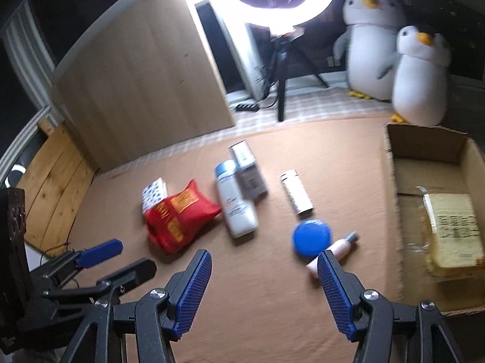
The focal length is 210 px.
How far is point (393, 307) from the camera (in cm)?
6.3
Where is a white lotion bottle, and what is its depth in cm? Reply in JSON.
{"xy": [239, 210], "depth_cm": 29.9}
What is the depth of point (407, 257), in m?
0.212
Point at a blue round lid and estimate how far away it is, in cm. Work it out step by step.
Position in the image: (312, 237)
Edge pixels: (294, 249), (328, 225)
Size in the image = √((328 - 294)² + (249 - 225)²) = 42 px
True size ≈ 5.2 cm
Depth = focal length × true size / size in the image = 210 × 5.2 / 42 = 26.0 cm
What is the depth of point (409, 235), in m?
0.224
